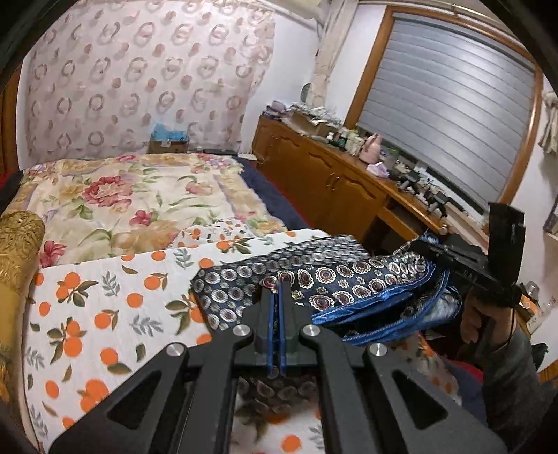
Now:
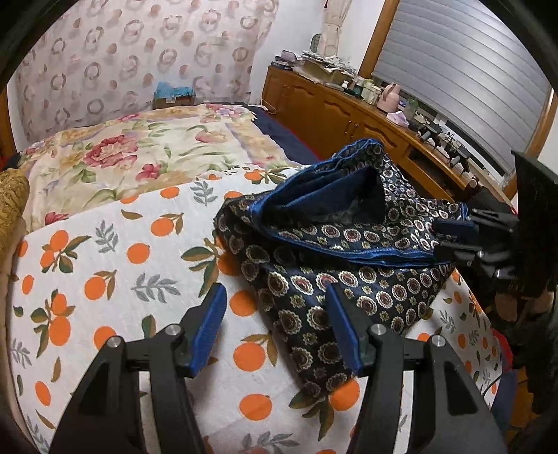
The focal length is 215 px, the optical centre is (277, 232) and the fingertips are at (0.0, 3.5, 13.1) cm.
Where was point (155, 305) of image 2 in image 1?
[145, 338]
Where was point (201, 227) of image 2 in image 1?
[180, 286]
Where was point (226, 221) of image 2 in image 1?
[199, 285]
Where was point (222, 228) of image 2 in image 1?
[196, 290]
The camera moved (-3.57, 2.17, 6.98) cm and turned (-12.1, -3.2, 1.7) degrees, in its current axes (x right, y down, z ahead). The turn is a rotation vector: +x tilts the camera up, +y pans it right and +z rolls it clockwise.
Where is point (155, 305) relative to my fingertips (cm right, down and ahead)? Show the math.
In image 1: (145, 338)
Lens distortion: too large to triangulate
Depth ≈ 13.1 cm
Right of the camera ≈ -8.8 cm
Down from the camera ≈ 5.3 cm
From the fingertips = (right, down, depth) − fingertips = (-8.8, 5.3, 13.1) − (0.0, 3.5, 13.1) = (-8.8, 1.8, 0.0) cm
Between the fingers? no
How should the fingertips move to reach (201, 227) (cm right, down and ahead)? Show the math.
In image 1: (180, 286)
Lens distortion: too large to triangulate
Depth ≈ 18.5 cm
Right of the camera ≈ -6.8 cm
Down from the camera ≈ -0.4 cm
From the fingertips = (right, down, depth) − fingertips = (-6.8, -0.4, 18.5) − (0.0, 3.5, 13.1) = (-6.8, -3.9, 5.4) cm
Between the fingers? no
